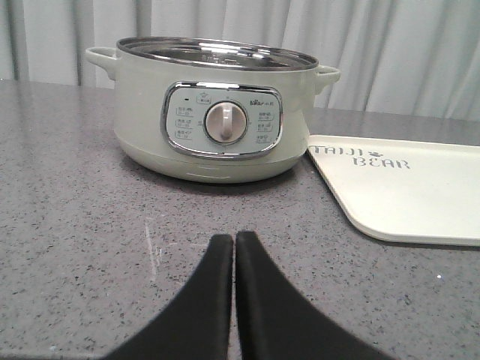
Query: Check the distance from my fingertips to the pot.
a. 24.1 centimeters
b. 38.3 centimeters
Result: a
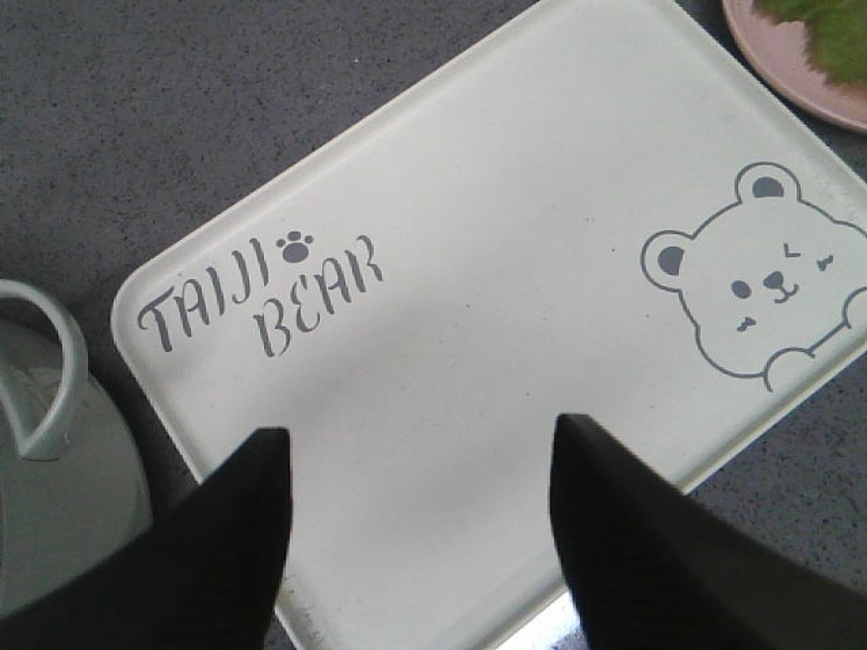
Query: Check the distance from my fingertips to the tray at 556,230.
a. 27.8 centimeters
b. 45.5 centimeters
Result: a
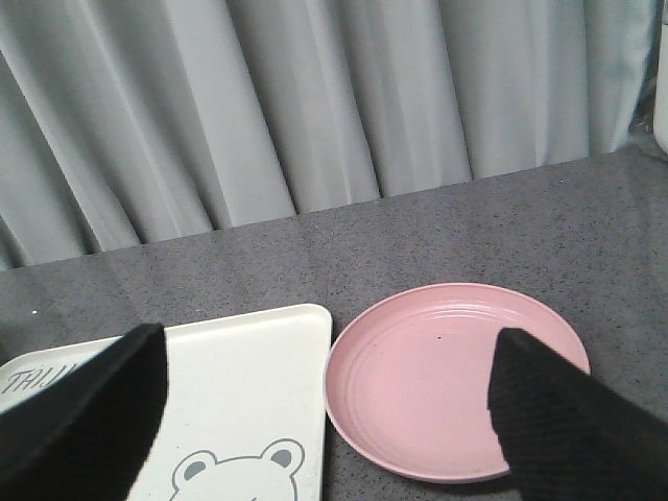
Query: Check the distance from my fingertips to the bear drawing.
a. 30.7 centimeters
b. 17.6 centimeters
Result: a
